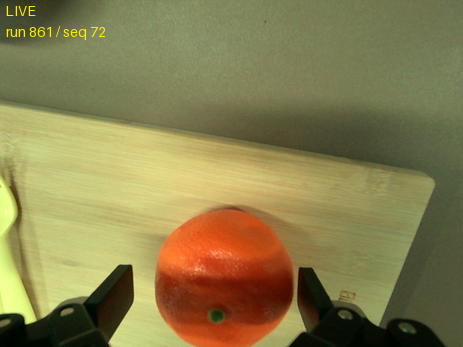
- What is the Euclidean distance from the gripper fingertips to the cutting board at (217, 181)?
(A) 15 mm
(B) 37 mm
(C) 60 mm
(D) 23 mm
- (C)
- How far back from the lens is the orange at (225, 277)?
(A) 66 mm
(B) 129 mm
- (B)
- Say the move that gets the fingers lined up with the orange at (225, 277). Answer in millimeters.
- Right by 7 mm and up by 19 mm
